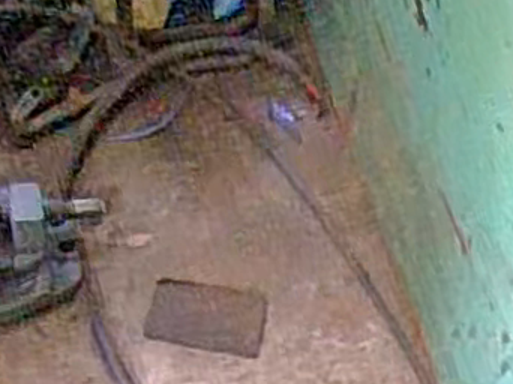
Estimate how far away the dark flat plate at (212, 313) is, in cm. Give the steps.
Endpoints: (148, 309), (265, 328)
Actual size ≈ 12.3 cm
Size in pixels = √((265 - 148)² + (328 - 309)²) = 119 px
Focal length ≈ 980 px
Distance = focal length × actual size / size in pixels = 980 × 12.3 / 119 = 101.3 cm
